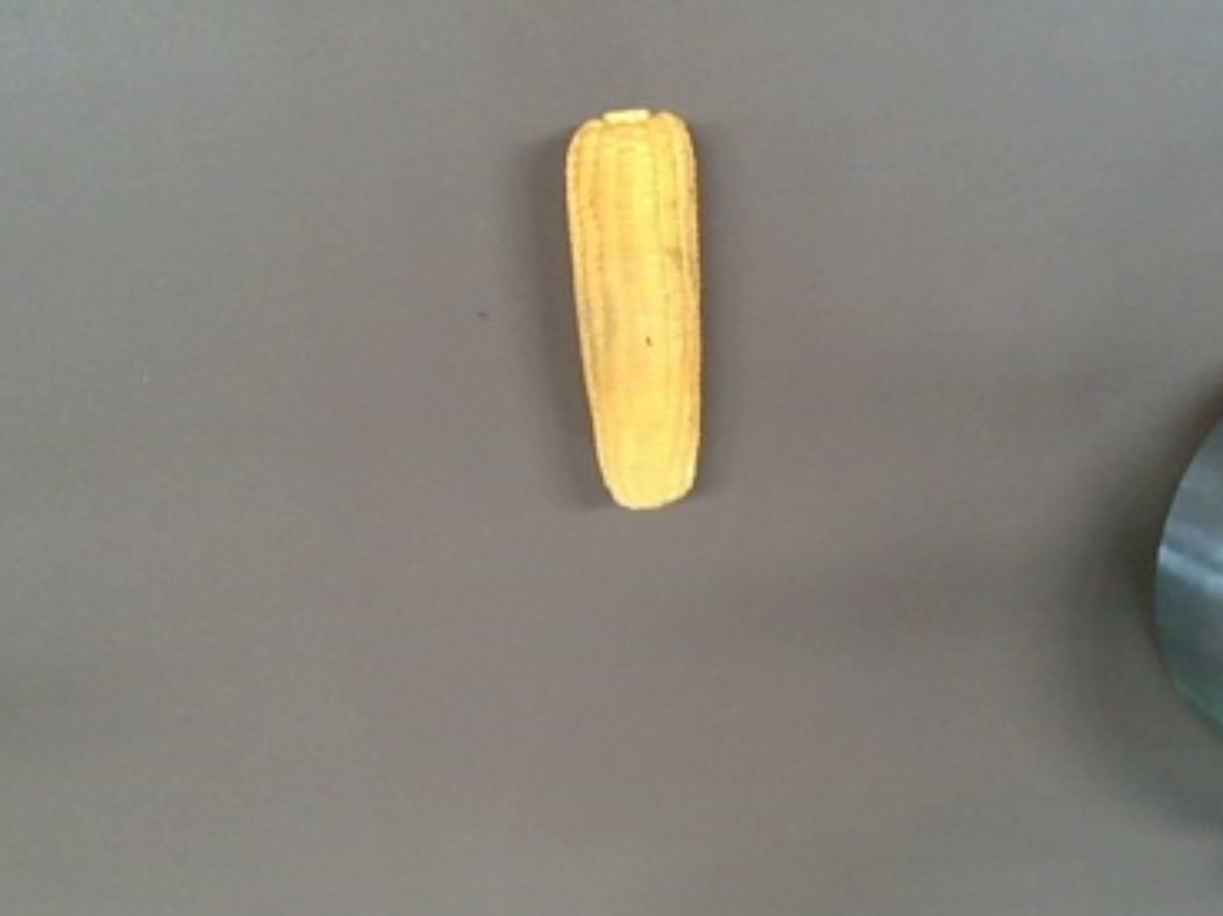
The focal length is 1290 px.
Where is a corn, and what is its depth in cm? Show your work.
Position in the image: (628, 161)
Opposite edges: (627, 111), (646, 507)
Size in pixels = √((646 - 627)² + (507 - 111)²) = 396 px
True size ≈ 15.5 cm
Distance from the camera = focal length × true size / size in pixels = 1290 × 15.5 / 396 = 50.5 cm
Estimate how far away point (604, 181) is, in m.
0.48
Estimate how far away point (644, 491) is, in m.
0.53
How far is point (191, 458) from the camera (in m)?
0.55
